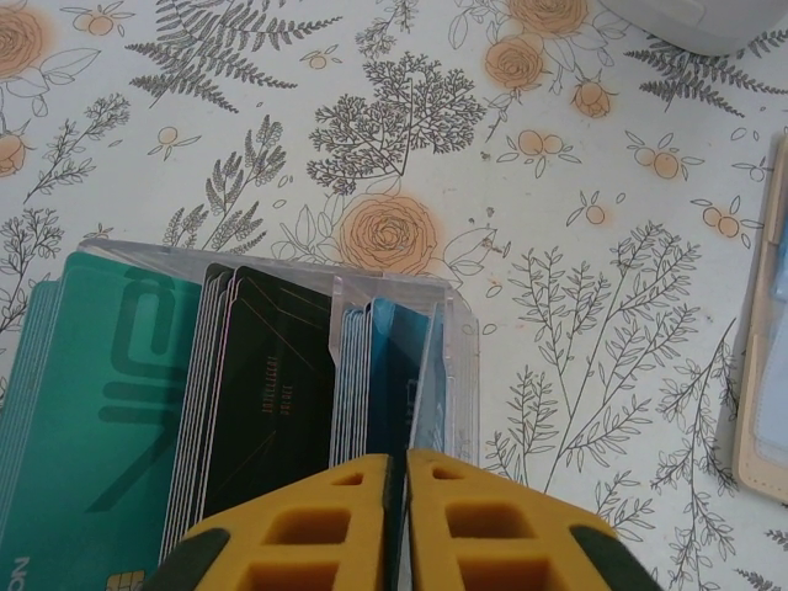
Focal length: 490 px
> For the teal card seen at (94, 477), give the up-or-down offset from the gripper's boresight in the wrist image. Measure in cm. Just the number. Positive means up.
-1.4
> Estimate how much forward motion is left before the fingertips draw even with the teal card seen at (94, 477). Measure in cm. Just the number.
1.2
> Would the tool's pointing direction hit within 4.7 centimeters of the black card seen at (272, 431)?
yes
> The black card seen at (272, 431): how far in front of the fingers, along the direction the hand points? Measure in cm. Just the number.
2.8
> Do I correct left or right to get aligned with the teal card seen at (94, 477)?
left
